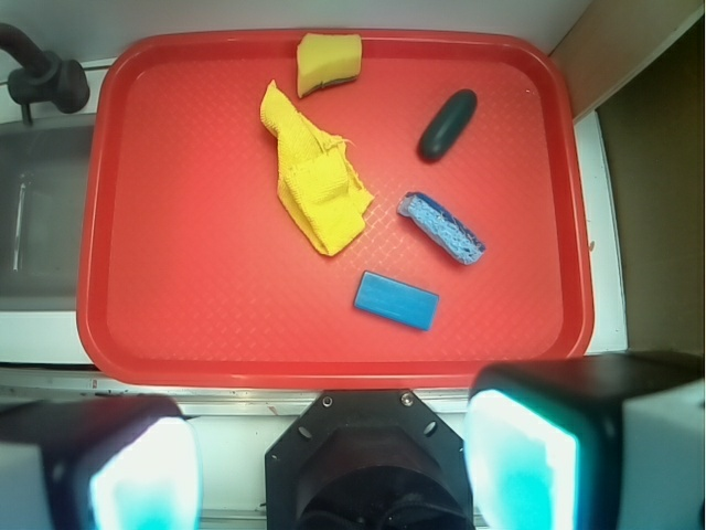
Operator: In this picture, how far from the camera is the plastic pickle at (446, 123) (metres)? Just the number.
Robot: 0.291
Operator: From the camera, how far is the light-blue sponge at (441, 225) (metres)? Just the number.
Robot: 0.279
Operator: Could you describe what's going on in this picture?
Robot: A red tray sits in front of a dark gripper, seen from above. On it are a crumpled yellow cloth, a yellow sponge, a dark green rounded object, a blue sponge-like piece and a blue block. Part of a grey basin with a dark tap-like fixture shows on the left.
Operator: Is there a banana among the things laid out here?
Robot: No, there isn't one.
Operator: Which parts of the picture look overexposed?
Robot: The glowing white-and-teal areas at the bottom.
